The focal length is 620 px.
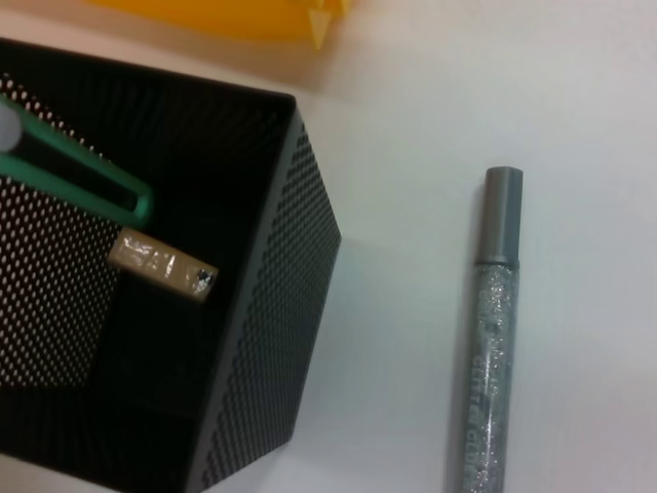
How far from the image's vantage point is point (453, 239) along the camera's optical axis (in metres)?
0.210

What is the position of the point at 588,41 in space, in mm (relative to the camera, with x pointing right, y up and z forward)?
(92, 72, 218)

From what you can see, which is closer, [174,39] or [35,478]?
[35,478]

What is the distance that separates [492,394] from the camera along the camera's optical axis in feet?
0.623

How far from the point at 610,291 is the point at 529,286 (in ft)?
0.080

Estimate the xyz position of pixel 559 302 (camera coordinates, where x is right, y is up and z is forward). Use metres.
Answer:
(0.076, -0.017, 0.201)

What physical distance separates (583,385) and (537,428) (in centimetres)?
2.0

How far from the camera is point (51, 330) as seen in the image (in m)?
0.193

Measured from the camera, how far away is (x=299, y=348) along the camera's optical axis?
0.610ft

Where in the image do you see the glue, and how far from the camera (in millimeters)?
[496,340], 193 millimeters

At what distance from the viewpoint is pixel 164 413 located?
0.206 m

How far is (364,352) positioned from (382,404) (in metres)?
0.017

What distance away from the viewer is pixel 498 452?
0.615 feet

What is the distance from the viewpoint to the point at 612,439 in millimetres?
190

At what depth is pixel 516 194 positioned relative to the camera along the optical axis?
0.202 m

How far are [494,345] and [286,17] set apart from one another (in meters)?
0.121

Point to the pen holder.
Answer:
(256,340)
